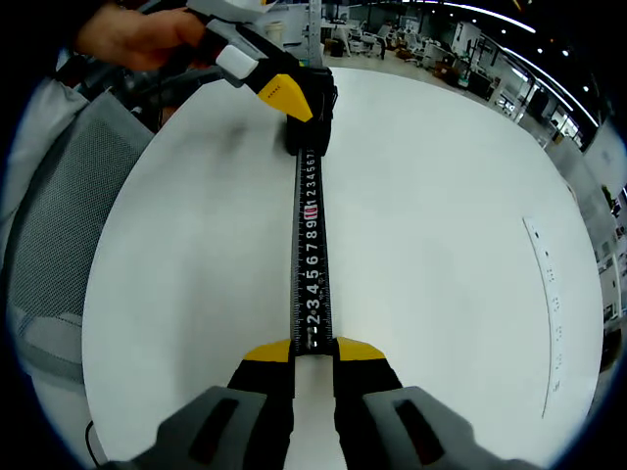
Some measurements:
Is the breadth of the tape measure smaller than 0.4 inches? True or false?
False

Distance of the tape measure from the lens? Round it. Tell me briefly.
The range from the camera to the tape measure is 5 inches.

